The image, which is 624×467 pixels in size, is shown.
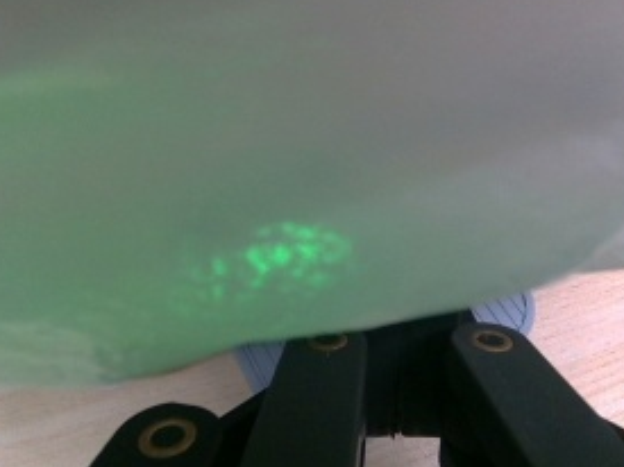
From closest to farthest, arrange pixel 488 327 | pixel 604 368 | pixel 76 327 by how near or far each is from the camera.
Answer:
pixel 488 327
pixel 76 327
pixel 604 368

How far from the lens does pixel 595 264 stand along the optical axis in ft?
0.376

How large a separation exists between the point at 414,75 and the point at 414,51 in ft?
0.043

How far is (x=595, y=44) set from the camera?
0.517ft

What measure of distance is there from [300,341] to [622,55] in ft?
0.495

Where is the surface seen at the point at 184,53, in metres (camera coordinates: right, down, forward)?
(-0.038, -0.054, 0.150)

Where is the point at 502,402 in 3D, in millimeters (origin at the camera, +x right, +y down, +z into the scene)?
(22, 20, 56)

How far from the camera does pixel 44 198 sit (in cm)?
11.5

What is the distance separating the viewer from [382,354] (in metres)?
0.080

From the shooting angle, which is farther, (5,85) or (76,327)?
(5,85)

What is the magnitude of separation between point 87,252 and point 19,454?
0.045 m

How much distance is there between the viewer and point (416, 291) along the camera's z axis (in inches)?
3.97

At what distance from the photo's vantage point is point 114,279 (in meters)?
0.102

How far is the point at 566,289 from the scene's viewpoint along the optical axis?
11.3 centimetres

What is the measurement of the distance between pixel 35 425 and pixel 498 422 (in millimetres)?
85

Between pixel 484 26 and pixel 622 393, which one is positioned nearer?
pixel 622 393

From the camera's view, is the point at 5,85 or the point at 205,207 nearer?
the point at 205,207

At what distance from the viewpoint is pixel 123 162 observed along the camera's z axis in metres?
0.123

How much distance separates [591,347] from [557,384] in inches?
2.89

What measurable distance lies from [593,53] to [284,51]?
0.101 meters

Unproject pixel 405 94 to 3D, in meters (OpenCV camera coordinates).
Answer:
(0.027, -0.040, 0.142)

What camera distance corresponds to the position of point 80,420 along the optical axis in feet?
0.296

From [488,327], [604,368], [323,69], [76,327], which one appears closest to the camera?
[488,327]
